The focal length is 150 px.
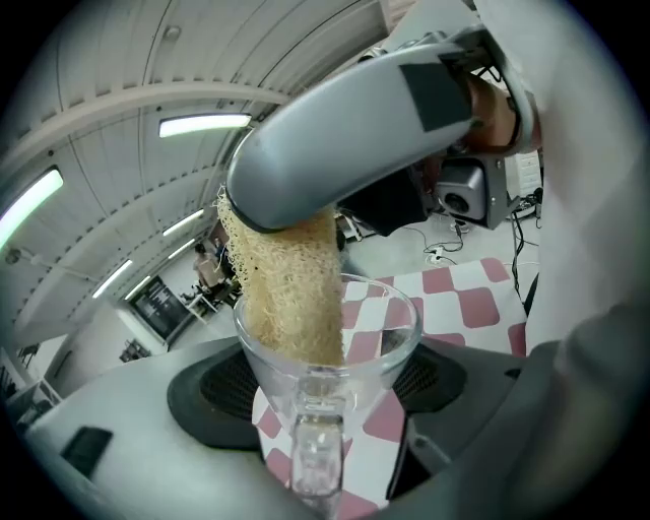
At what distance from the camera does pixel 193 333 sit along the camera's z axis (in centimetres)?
357.5

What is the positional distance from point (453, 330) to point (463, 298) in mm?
73

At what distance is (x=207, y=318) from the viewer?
4.04m

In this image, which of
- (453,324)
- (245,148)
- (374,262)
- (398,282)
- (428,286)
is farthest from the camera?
(374,262)

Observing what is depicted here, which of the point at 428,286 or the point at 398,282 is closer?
the point at 428,286

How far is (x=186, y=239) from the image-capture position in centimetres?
446.5

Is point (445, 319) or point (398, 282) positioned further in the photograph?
point (398, 282)

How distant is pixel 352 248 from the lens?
2656mm

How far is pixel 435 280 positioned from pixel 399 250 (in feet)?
5.75

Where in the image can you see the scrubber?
[288,280]

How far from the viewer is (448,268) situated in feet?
1.00

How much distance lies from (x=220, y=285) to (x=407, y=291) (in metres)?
3.45

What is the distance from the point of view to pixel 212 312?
168.40 inches

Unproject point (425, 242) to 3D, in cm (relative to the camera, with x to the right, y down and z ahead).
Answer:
(122.9, -21.7, 170.3)

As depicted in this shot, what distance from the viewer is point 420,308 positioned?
0.28 meters

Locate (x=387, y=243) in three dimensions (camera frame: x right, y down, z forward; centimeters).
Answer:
(91.3, -24.5, 217.8)

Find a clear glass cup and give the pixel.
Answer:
(328, 355)

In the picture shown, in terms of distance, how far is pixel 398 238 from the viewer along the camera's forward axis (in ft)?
6.94

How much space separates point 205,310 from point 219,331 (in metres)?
3.06
